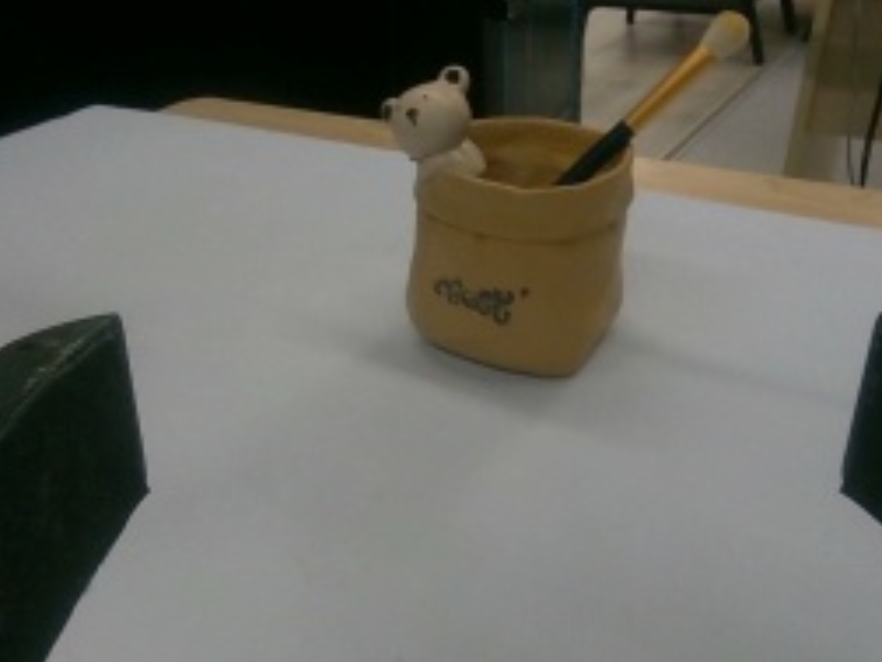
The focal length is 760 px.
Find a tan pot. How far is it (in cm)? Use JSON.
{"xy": [516, 264], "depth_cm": 26.0}
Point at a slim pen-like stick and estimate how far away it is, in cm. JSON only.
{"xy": [726, 33], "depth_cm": 24.5}
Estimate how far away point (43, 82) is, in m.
1.254
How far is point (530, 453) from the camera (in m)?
0.255
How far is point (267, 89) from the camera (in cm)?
153.0
